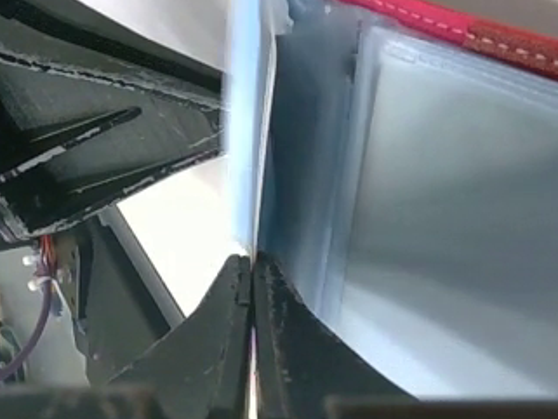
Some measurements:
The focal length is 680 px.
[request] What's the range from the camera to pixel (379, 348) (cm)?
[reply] Looks like 17.3 centimetres.
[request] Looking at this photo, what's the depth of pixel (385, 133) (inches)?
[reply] It's 6.0 inches away.
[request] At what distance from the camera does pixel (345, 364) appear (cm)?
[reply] Approximately 8.7 centimetres.
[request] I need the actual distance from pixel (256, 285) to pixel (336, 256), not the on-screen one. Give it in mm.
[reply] ~58 millimetres
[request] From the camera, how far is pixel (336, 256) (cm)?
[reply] 17.8 centimetres, roughly.
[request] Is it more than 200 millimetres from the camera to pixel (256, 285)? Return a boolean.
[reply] false
